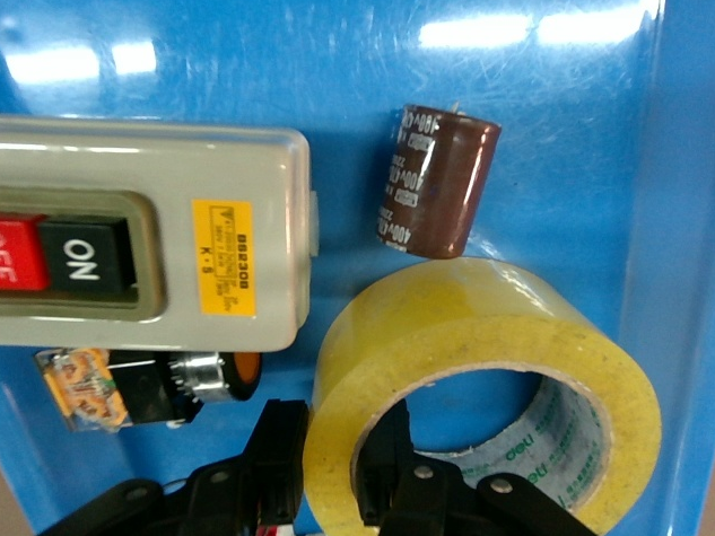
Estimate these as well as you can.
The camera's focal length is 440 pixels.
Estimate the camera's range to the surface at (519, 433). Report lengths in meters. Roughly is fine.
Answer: 0.18 m.
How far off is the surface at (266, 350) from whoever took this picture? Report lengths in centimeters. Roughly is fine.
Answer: 12 cm.
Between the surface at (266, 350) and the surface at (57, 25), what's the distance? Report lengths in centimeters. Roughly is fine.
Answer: 12 cm.
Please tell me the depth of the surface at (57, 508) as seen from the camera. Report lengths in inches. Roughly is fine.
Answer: 7 in.
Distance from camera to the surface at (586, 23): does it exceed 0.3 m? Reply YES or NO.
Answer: NO.
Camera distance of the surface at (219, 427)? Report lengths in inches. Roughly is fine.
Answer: 7 in.
